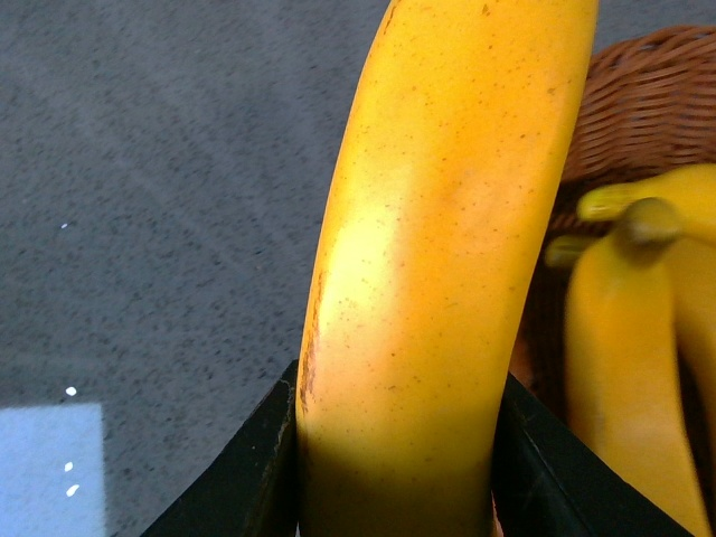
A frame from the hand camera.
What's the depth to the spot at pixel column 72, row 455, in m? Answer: 0.230
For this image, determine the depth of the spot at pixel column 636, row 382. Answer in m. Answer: 0.163
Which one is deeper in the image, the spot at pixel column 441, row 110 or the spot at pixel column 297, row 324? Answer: spot at pixel column 297, row 324
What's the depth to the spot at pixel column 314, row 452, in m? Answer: 0.073
